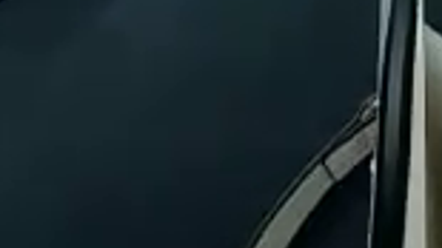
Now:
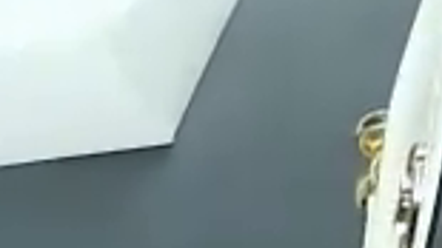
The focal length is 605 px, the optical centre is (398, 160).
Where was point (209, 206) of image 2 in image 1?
out of view
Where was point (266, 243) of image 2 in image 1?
out of view
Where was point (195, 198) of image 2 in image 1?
out of view
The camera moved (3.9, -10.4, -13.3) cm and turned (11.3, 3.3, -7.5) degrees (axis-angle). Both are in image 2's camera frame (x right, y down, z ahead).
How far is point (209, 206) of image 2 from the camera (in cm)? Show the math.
In image 1: out of view, so can't triangulate
Estimated depth ≈ 47.4 cm
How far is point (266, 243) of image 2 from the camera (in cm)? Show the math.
In image 1: out of view, so can't triangulate
Estimated depth ≈ 43.6 cm
